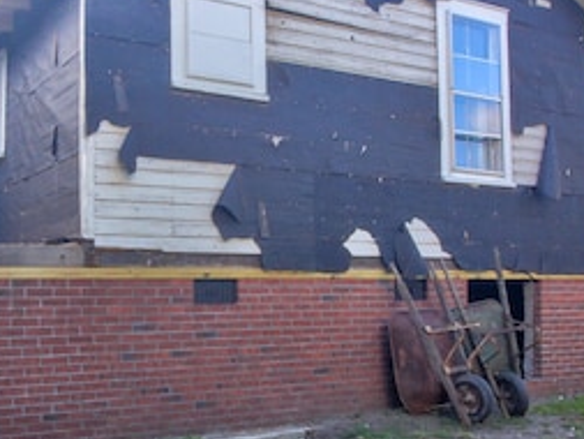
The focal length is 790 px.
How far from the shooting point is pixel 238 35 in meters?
7.79

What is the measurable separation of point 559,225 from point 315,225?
12.6 feet

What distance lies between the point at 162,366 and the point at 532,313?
16.8ft

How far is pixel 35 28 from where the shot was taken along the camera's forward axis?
27.3 feet

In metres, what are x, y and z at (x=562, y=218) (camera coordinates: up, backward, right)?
(0.00, -10.52, 3.28)

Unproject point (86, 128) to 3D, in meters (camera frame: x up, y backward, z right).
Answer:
(0.80, -6.74, -1.79)

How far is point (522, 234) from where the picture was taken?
1003cm

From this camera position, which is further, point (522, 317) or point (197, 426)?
point (522, 317)

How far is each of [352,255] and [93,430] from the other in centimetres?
326

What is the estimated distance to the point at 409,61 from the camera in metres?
9.12

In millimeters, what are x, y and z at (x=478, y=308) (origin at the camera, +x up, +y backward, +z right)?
(-993, -9231, 2024)

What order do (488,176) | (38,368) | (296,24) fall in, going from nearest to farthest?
(38,368) < (296,24) < (488,176)

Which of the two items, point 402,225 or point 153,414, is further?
point 402,225

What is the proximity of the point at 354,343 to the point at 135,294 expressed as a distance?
2598 millimetres

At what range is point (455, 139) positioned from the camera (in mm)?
9540

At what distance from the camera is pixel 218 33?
765cm

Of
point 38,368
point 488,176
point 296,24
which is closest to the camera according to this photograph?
point 38,368

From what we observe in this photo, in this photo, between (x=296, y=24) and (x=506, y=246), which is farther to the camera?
(x=506, y=246)

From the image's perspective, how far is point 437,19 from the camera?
372 inches

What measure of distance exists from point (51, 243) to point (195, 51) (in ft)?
7.42

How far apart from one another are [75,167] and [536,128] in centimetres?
596

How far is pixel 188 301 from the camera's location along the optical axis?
7199 mm

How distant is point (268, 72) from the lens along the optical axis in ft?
26.1
